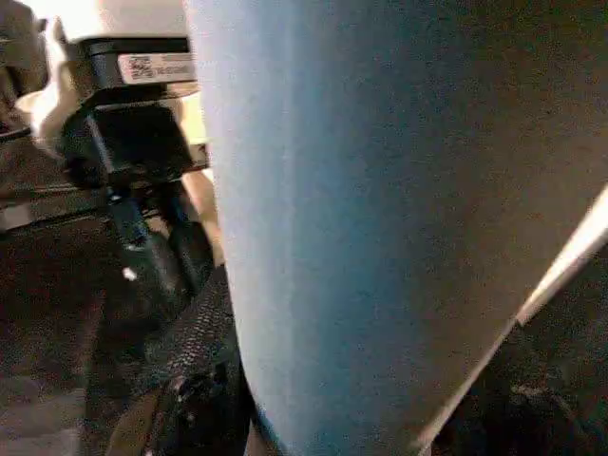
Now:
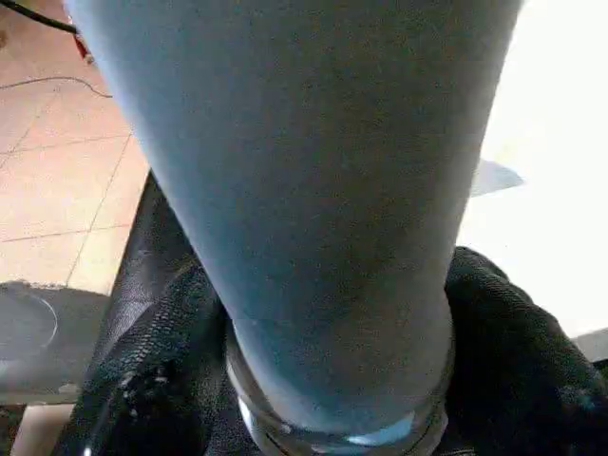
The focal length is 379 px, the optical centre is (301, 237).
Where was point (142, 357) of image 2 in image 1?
on the gripper
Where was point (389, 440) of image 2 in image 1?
out of view
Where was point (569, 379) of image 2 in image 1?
on the gripper
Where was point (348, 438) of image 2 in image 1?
out of view
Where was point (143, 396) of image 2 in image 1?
on the gripper
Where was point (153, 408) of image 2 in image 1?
on the gripper
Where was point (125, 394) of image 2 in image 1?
on the gripper
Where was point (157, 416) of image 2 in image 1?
on the gripper
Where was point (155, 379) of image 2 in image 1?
on the gripper
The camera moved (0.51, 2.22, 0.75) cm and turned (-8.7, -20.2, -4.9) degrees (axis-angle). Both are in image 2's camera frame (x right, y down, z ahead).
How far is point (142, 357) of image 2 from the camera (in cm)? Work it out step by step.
In image 1: it moves with the camera, so can't triangulate
Depth ≈ 6.5 cm
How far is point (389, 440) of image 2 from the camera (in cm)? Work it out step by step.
In image 1: out of view, so can't triangulate
Depth ≈ 8.1 cm
